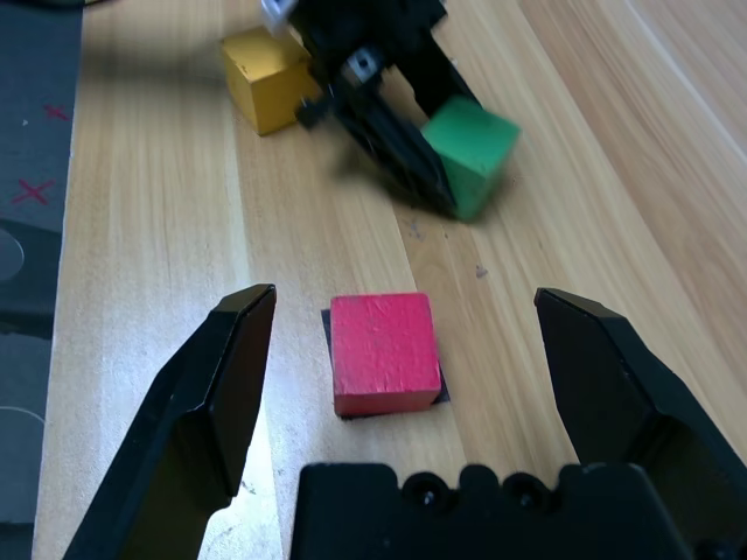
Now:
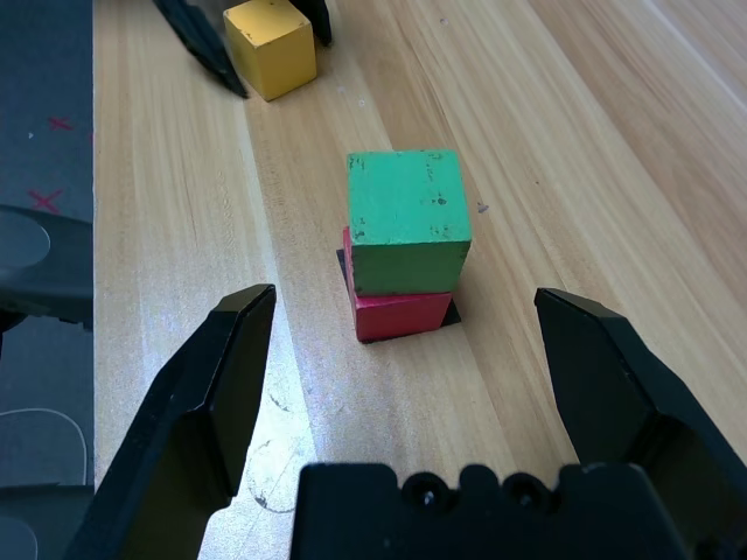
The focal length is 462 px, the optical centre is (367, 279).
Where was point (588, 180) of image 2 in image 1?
[594, 247]
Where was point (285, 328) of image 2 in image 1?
hidden
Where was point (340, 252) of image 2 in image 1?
[325, 313]
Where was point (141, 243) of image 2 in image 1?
[111, 287]
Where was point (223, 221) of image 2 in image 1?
[202, 268]
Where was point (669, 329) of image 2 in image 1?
hidden
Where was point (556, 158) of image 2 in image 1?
[561, 219]
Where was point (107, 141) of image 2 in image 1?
[85, 169]
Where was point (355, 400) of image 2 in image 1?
hidden
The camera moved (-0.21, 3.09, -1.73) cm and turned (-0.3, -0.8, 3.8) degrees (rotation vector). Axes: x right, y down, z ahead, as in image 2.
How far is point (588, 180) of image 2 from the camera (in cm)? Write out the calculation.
Match in image 1: (594, 247)
Lens distortion: small
Without the rotation = (594, 247) rotated by (0.3, 0.8, -3.8) degrees = (599, 229)
Disparity in y = 229 - 180 = 49 px
Pixels from centre = 229 - 279 = -50 px
Depth = (focal length × move down - pixels from centre × move ahead) / disparity = (462 × 3.09 - (-50) × (-1.73)) / 49 = (1427.58 - 86.5) / 49 = 1341.08 / 49 = 27.4 cm
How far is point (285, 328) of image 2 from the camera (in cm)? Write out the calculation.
Match in image 1: hidden, so can't triangulate
Depth ≈ 22.5 cm
